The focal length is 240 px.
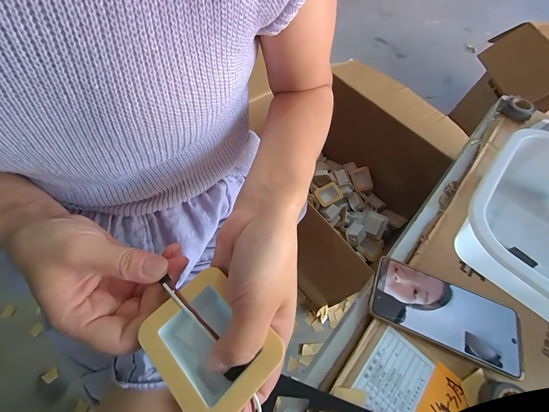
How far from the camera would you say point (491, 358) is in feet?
0.869

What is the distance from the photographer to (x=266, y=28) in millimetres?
189

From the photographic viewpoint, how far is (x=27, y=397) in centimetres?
68.9

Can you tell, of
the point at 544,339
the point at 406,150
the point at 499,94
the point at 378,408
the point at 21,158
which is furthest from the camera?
the point at 499,94

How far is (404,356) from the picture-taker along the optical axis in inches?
10.64

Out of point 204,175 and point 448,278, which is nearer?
point 204,175

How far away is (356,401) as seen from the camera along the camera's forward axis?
0.246 metres

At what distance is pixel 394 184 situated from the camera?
0.805 m

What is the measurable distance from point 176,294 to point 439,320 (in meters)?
0.289

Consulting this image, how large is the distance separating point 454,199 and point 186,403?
0.423 meters

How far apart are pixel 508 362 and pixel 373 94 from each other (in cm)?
81.5

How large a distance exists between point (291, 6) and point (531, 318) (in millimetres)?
425

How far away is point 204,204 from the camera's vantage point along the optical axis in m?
0.283

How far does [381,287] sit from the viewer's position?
0.297 m

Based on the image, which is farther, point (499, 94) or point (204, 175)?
point (499, 94)

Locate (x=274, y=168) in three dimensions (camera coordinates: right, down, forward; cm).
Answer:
(-0.1, -3.2, 20.8)

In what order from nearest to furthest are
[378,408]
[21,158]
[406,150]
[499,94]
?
[21,158] → [378,408] → [406,150] → [499,94]

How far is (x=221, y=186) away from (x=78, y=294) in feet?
0.539

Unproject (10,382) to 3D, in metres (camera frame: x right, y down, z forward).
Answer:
(-0.755, 0.504, 0.697)

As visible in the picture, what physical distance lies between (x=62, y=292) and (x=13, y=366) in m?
0.934

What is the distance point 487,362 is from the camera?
26.3 centimetres

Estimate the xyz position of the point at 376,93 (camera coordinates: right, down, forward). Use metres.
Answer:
(0.351, -0.386, 0.843)

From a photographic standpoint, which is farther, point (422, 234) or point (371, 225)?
point (371, 225)
